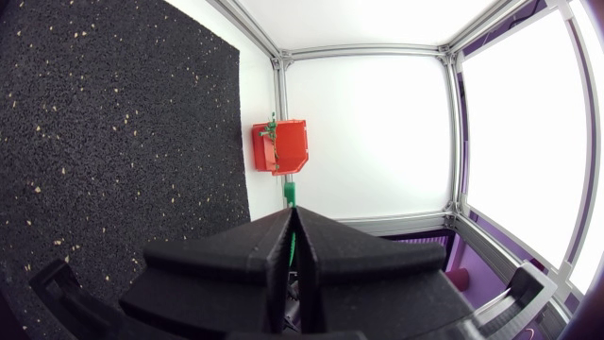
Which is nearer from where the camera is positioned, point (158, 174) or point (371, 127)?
point (158, 174)

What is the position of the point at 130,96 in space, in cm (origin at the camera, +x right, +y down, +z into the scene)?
(-19.3, -6.8, 19.5)

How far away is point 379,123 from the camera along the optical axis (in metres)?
0.805

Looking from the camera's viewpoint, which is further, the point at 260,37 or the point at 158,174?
the point at 260,37

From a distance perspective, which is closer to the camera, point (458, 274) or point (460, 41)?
point (460, 41)

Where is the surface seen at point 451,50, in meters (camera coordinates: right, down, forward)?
(0.645, -0.421, 0.618)

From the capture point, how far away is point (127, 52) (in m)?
0.179

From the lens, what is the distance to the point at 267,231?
67 mm

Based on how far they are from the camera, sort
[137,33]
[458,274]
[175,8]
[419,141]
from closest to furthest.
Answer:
[137,33]
[175,8]
[419,141]
[458,274]

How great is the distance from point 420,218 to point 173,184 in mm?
897

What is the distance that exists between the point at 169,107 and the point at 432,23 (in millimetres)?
781

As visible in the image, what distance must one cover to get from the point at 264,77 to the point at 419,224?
862 millimetres

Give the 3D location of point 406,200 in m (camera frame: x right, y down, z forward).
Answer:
(0.484, 0.200, 0.811)

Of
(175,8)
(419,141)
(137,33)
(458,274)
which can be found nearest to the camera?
(137,33)

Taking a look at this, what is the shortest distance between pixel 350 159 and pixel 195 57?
2.261 ft

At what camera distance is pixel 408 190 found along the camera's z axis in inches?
31.70

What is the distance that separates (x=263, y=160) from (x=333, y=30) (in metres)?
0.501

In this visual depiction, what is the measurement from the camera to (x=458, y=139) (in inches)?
27.69

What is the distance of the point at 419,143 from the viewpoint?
2.543ft

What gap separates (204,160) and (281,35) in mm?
549

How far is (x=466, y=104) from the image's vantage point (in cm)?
63.5

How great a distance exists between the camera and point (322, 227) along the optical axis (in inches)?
2.78

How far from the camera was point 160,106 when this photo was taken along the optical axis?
9.78 inches
